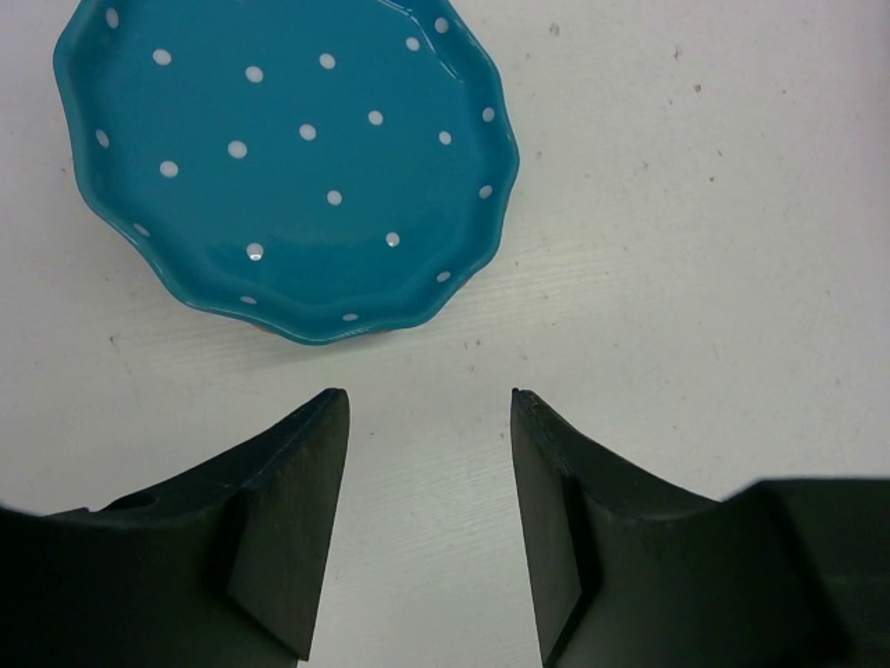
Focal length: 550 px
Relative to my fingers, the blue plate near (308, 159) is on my left.
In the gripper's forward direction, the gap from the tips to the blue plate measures 5.4 inches.
